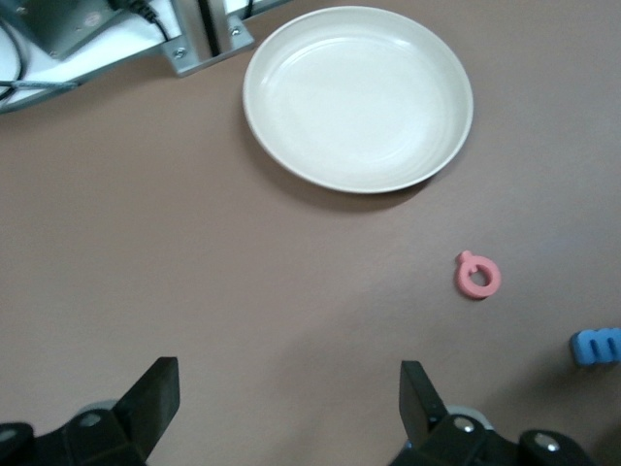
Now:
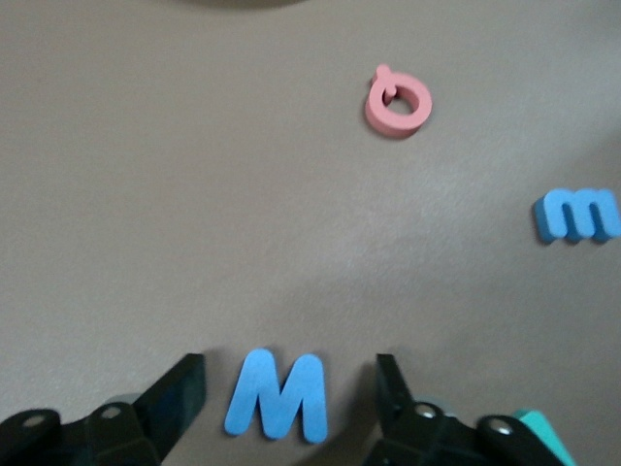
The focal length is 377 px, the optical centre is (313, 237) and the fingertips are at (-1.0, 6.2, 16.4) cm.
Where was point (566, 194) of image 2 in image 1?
[592, 333]
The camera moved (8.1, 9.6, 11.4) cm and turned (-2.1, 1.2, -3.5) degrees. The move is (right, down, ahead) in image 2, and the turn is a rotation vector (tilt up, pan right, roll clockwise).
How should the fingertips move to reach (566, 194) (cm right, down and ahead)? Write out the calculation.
In image 1: (592, 333)
Lens distortion: small
Without the rotation = (592, 333) rotated by (2.1, -1.2, 3.5) degrees = (572, 333)
Parallax in y = 333 - 194 = 139 px
Pixels from centre = 333 - 237 = 96 px
Depth = (focal length * move down - pixels from centre * move ahead) / parallax = (377 * 9.6 - 96 * 11.4) / 139 = (3619.2 - 1094.4) / 139 = 2524.8 / 139 = 18.2 cm
Right of the camera = (x - centre x) * depth / focal length = (566 - 313) * 18.2 / 377 = 12.2 cm
Down from the camera = (y - centre y) * depth / focal length = (194 - 237) * 18.2 / 377 = -2.1 cm
From the fingertips = (right, down, depth) - fingertips = (12.2, -2.1, 18.2) - (-1.0, 6.2, 16.4) = (13.2, -8.3, 1.8) cm
Between the fingers? no
